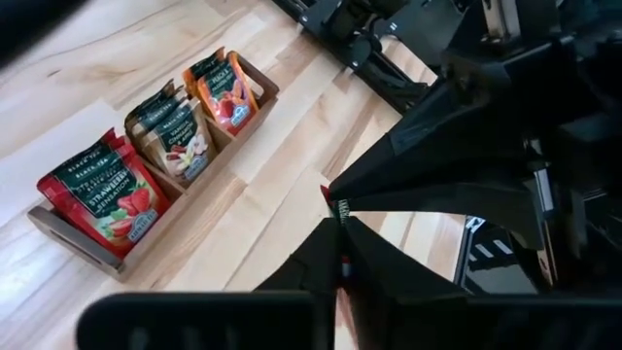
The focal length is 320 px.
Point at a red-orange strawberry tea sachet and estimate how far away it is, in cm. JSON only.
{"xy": [102, 191], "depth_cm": 23.6}
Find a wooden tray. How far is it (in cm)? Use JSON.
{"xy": [52, 225], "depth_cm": 21.1}
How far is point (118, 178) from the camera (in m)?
0.25
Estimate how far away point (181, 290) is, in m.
0.29
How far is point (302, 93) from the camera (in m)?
0.46
